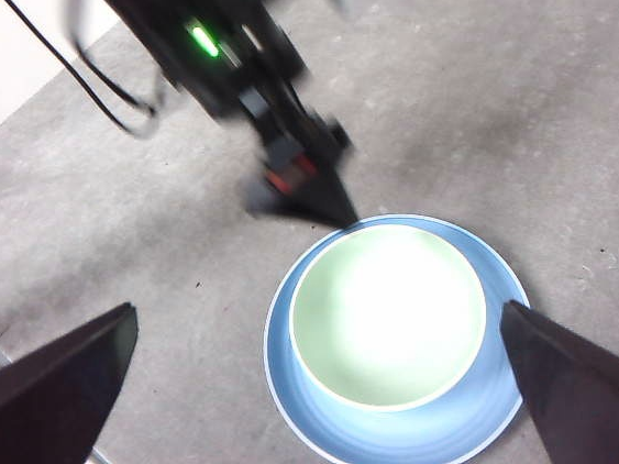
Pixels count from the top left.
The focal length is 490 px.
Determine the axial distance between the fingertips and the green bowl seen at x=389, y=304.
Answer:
0.235 m
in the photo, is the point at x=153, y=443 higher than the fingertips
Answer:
no
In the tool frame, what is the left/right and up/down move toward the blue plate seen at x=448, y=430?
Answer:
0.088 m right, 0.199 m down
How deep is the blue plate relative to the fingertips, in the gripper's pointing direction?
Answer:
0.155 m
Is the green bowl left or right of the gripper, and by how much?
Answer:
0.056 m right
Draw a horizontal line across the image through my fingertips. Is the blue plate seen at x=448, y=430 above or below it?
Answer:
below
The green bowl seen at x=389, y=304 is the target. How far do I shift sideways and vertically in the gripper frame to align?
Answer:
0.056 m right, 0.150 m down
